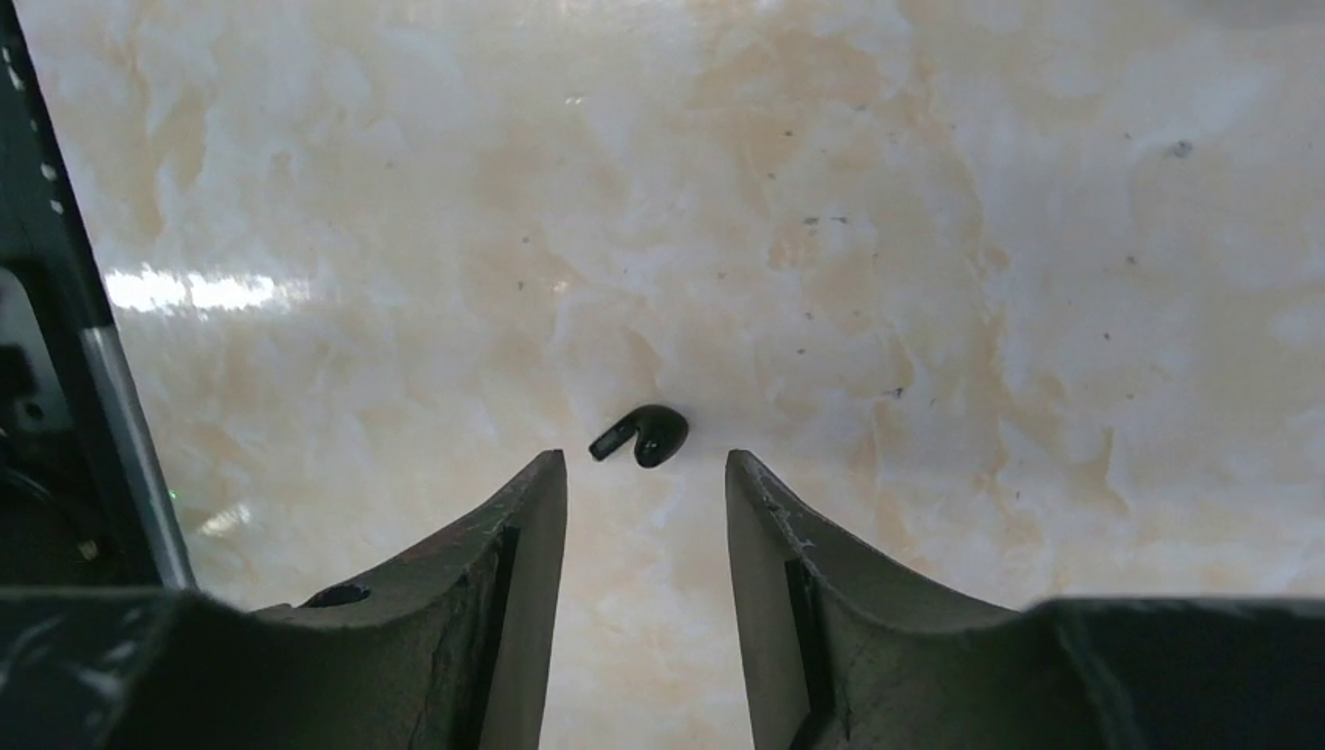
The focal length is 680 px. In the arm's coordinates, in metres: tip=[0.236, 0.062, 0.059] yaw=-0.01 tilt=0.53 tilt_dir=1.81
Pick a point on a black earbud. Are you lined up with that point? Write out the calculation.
Black earbud: at (655, 421)
Where the gripper would land: (672, 392)
Gap right in the picture ≈ -0.004 m
Gap up in the picture ≈ -0.008 m
Picture right, in the arm's axes = (cos(yaw), sin(yaw)) = (cos(-0.01), sin(-0.01)) = (1.000, -0.010)
Picture up, in the arm's axes = (-sin(yaw), cos(yaw)) = (0.010, 1.000)
Move = gap right × picture right + gap up × picture up = -0.004 × (1.000, -0.010) + (-0.008) × (0.010, 1.000) = (-0.004, -0.008) m
Goal = tip + move = (0.236, 0.062) + (-0.004, -0.008) = (0.232, 0.054) m
Distance to move = √((-0.004)² + (-0.008)²) = 0.009 m
Lined up (within 0.02 m)? 0.009 < 0.02, so yes
